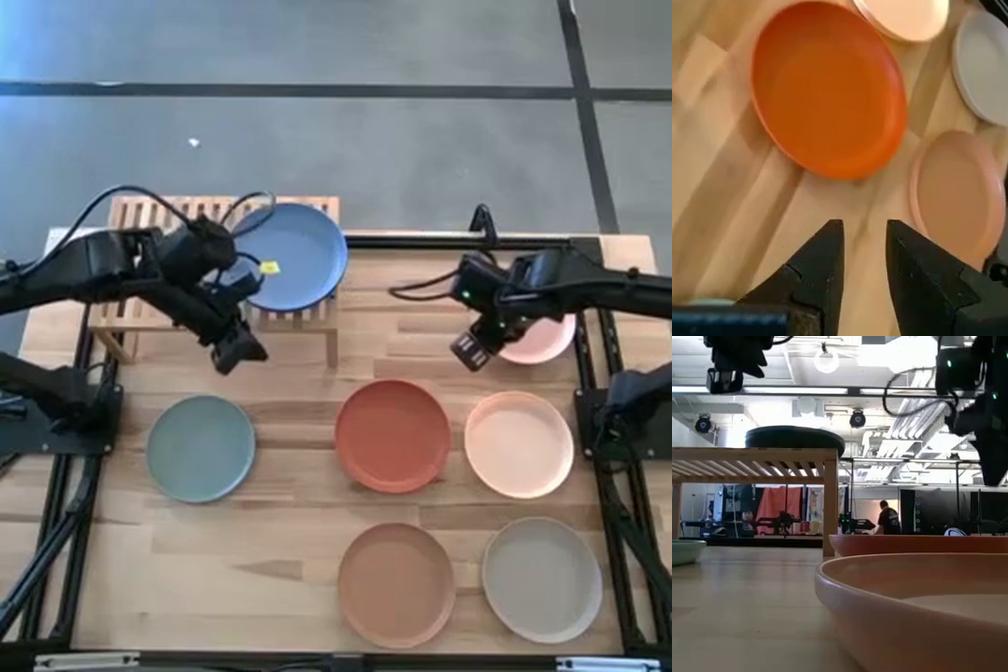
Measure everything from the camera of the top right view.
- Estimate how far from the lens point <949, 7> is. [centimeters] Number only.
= 57.0
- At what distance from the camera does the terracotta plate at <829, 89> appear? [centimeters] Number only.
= 41.1
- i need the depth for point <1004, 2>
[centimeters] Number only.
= 63.2
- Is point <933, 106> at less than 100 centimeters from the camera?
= Yes.
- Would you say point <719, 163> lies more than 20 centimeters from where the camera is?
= Yes.
